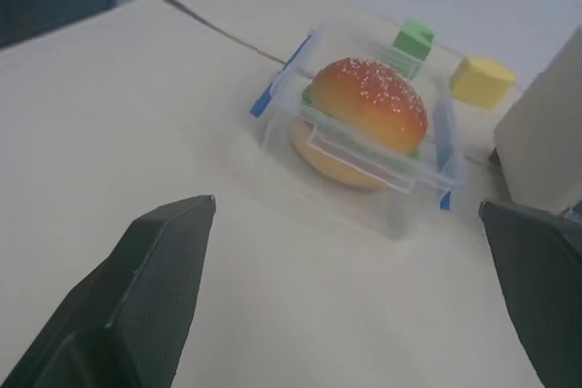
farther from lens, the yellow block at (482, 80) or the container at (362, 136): yellow block
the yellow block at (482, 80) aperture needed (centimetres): 7
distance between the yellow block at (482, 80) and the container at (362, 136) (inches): 12
